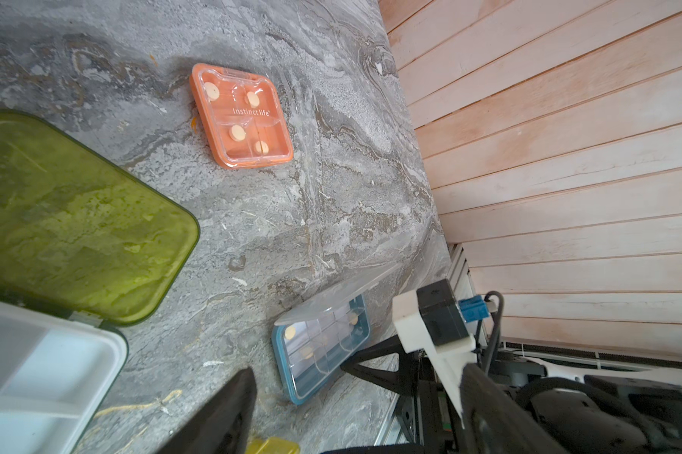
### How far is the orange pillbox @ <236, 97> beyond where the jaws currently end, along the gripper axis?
around 0.153m

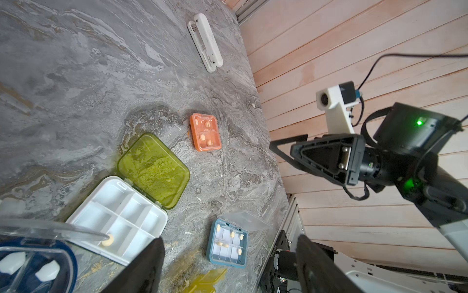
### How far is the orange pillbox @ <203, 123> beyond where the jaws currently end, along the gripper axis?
around 0.242m

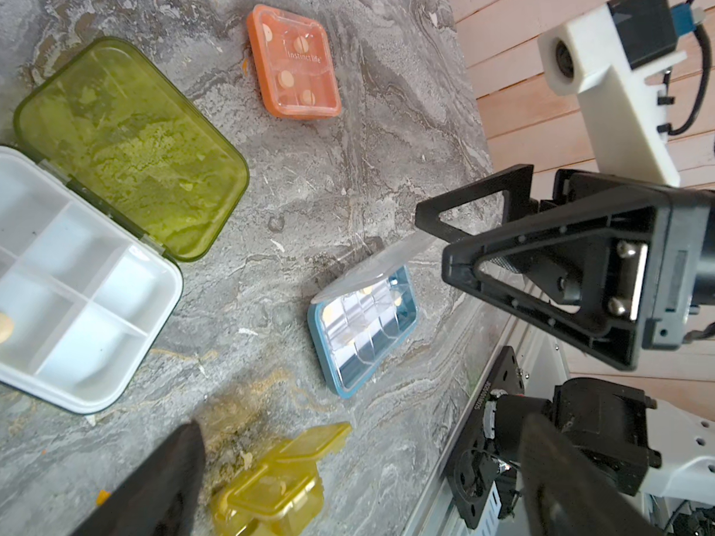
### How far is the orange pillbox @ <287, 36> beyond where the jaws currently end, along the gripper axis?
around 0.225m

